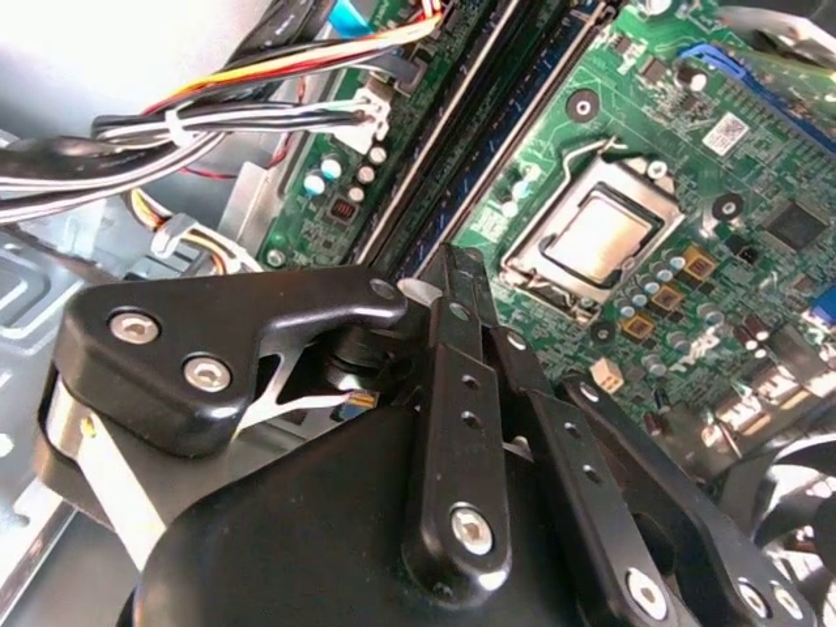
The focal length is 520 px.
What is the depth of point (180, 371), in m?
0.072
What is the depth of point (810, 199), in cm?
20.4
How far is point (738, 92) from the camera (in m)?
0.183
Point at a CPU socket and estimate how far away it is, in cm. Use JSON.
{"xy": [605, 222], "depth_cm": 20.7}
